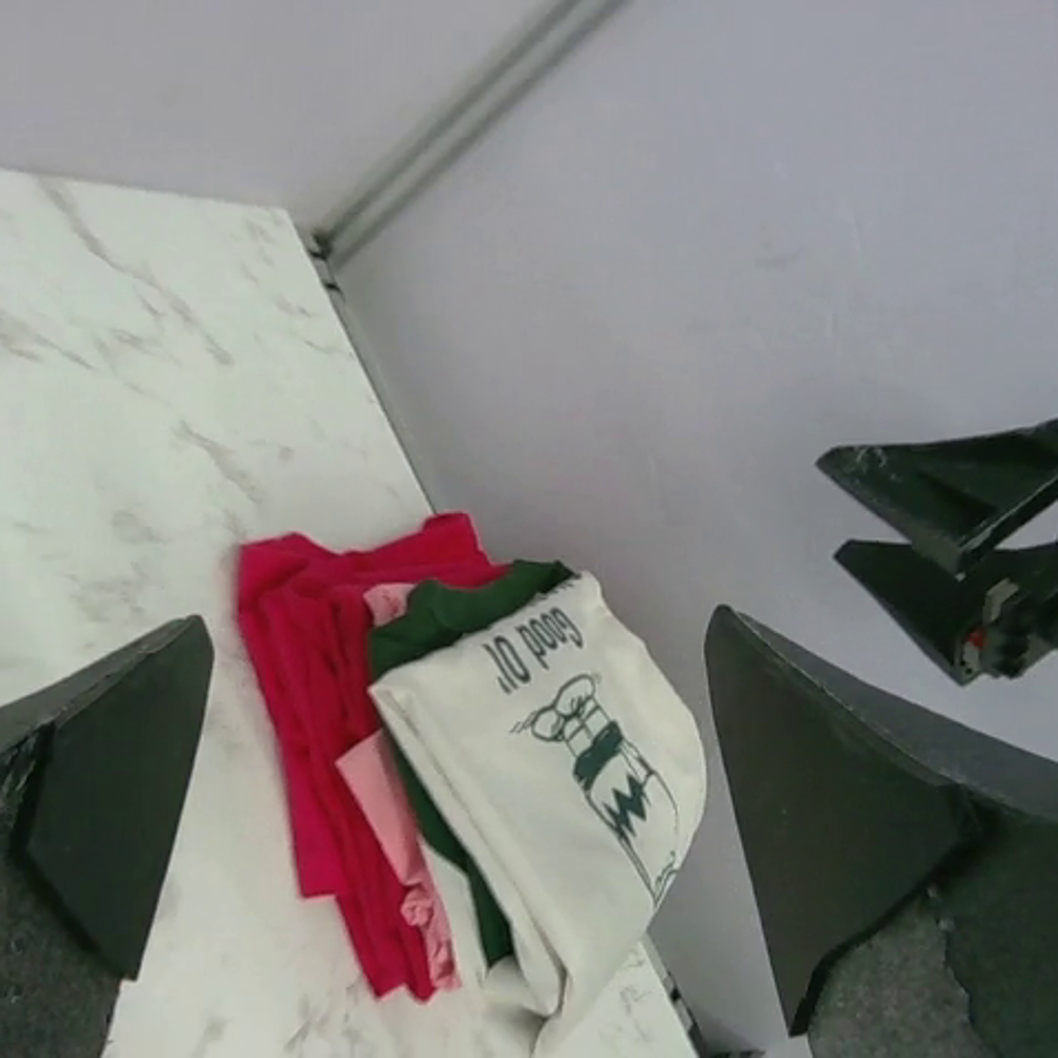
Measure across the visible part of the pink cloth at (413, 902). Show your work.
Real size ≈ 13.2 cm
Opposite edges: (360, 745), (443, 988)
Size in pixels = √((443 − 360)² + (988 − 745)²) = 257 px
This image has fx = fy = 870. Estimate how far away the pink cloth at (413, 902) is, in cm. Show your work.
Distance = focal length × real size ÷ size in pixels = 870 × 13.2 ÷ 257 = 44.7 cm
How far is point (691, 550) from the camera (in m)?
0.610
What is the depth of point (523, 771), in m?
0.426
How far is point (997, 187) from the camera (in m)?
0.467
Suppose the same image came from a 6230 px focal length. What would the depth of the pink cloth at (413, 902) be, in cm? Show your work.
Distance = focal length × real size ÷ size in pixels = 6230 × 13.2 ÷ 257 = 320.0 cm
